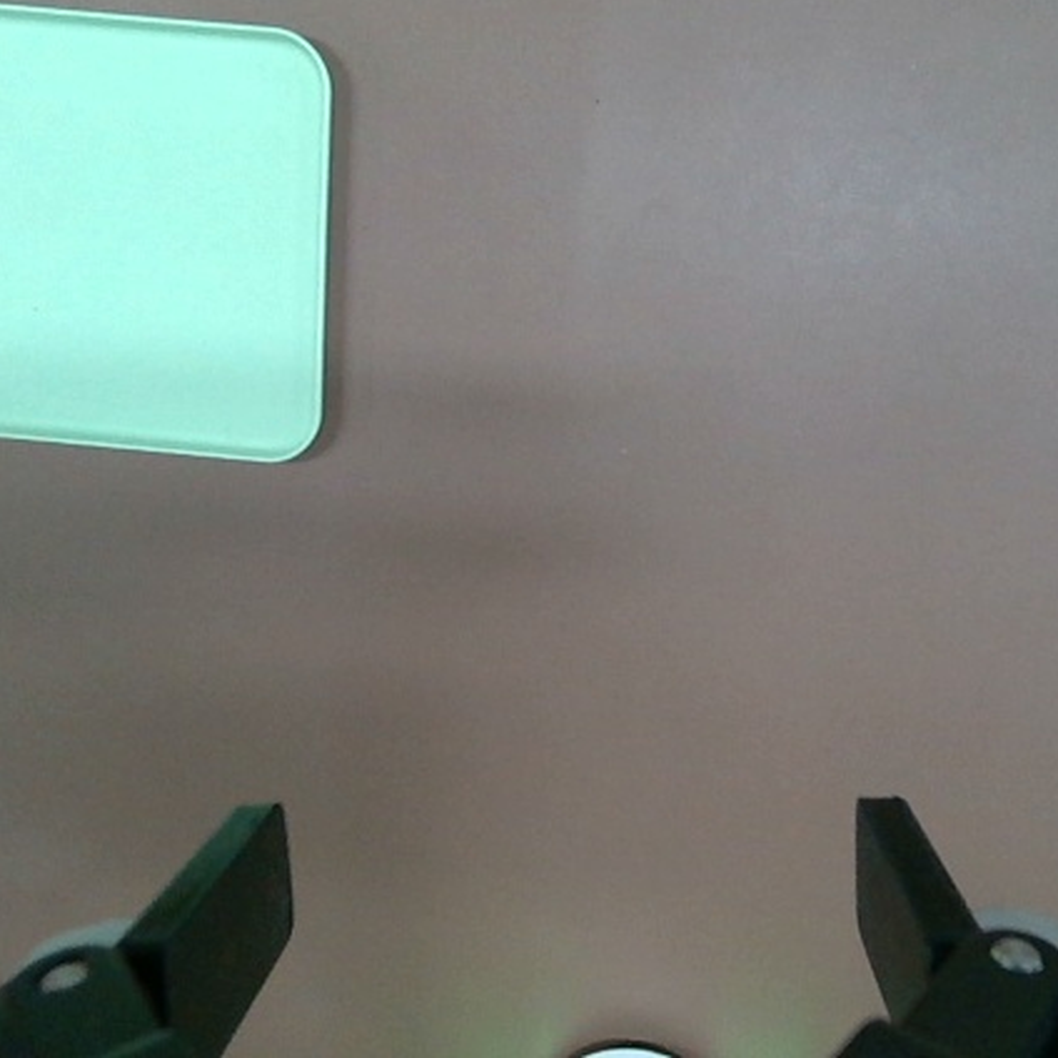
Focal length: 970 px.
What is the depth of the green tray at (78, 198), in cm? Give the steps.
Actual size ≈ 26.9 cm
Edge pixels: (56, 440), (94, 12)
Size in pixels = √((94 - 56)² + (440 - 12)²) = 430 px
Distance from the camera = focal length · actual size / size in pixels = 970 · 26.9 / 430 = 60.7 cm
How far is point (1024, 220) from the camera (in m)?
0.584
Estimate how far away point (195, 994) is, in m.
0.118
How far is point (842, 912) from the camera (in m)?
0.677
